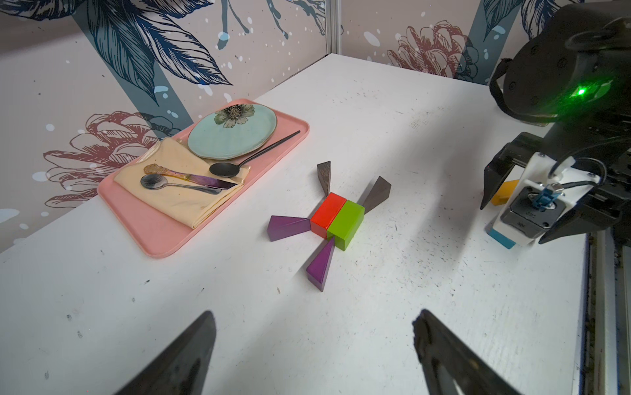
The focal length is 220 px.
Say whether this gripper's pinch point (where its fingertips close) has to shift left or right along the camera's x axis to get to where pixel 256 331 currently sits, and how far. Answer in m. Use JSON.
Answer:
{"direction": "left", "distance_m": 0.069}

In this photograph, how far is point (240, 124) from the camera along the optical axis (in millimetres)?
534

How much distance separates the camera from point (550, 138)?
0.231 meters

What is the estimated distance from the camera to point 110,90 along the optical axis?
0.423 m

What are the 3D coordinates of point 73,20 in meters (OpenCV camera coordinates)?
(-0.392, -0.262, 0.359)

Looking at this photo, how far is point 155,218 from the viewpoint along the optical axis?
0.382 m

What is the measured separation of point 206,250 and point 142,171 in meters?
0.251

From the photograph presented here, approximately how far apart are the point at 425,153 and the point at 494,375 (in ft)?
1.378

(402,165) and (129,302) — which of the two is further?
(402,165)

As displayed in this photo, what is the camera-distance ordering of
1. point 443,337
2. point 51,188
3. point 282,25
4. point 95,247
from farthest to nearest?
point 282,25
point 51,188
point 95,247
point 443,337

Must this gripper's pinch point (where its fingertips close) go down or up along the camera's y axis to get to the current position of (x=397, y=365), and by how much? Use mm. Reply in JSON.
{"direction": "down", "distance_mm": 118}

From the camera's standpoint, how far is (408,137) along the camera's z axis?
0.464m

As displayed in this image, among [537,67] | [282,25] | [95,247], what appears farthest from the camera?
[282,25]

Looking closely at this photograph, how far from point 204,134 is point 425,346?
0.541 meters

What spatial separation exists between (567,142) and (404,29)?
610mm

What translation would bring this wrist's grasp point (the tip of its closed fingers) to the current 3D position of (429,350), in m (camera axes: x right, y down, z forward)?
(0.043, 0.005, -0.012)

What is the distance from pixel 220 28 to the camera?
531 millimetres

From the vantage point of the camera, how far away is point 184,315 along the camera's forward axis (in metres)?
0.283

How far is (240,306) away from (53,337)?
23.8cm

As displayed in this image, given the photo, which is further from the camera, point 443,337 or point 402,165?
point 402,165

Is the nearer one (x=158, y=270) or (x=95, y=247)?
(x=158, y=270)

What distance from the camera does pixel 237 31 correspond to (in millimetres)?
563

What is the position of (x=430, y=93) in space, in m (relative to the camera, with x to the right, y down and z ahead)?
(0.296, -0.237, 0.568)

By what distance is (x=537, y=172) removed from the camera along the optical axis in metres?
0.225

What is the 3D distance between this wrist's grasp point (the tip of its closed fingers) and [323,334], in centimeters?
19.1

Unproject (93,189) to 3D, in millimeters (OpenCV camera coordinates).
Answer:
(-452, -7, 454)

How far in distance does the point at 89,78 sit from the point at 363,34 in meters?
0.734
